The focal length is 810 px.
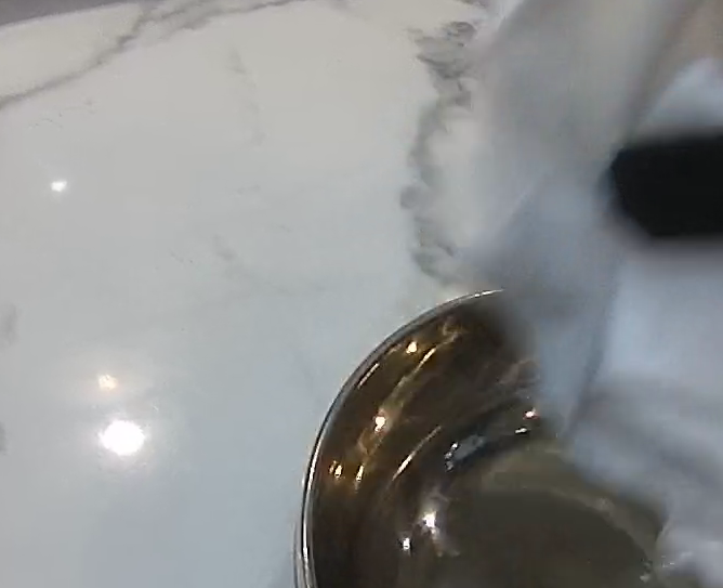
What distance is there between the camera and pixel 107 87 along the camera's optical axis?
12.78 inches

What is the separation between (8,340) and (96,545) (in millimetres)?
75

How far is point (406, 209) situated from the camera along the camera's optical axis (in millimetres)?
297

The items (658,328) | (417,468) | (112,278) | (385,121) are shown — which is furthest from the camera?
(385,121)

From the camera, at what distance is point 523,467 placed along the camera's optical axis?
0.173m

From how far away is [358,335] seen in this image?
9.87 inches

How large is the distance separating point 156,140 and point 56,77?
0.222ft

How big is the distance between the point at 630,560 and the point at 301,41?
0.285m

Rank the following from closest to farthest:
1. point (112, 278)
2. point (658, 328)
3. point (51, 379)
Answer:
point (658, 328) < point (51, 379) < point (112, 278)

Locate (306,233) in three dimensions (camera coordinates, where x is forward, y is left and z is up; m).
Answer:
(0.279, 0.019, 0.021)

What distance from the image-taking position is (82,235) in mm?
263

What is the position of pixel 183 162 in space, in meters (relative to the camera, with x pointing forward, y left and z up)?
(0.295, 0.065, 0.050)

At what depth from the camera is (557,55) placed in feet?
0.388

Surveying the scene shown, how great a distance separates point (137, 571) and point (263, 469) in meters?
0.045

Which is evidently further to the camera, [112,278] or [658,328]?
[112,278]

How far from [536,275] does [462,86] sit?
0.233m

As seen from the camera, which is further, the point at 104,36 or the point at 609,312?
the point at 104,36

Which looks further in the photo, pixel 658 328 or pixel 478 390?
pixel 478 390

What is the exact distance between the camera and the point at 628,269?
5.51 inches

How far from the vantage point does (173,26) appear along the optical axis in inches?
14.42

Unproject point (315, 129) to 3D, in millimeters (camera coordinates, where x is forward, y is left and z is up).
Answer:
(321, 18, 67)

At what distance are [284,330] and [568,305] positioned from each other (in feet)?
0.379

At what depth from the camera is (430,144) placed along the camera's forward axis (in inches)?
12.92
